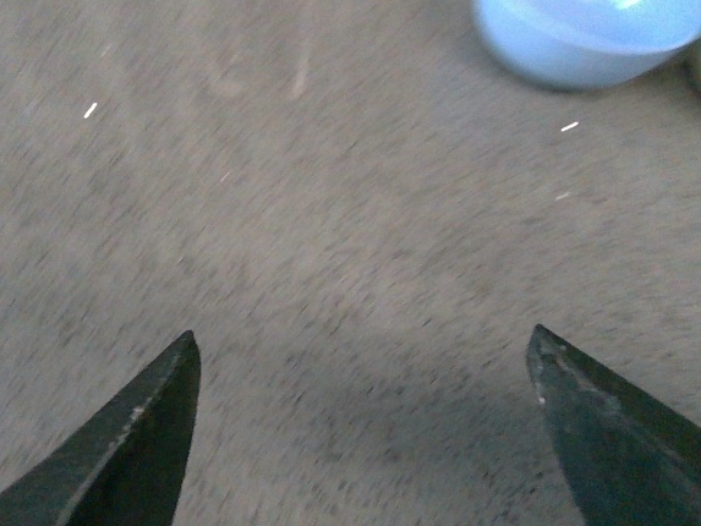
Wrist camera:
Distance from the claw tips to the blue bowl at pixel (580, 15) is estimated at 35 cm.
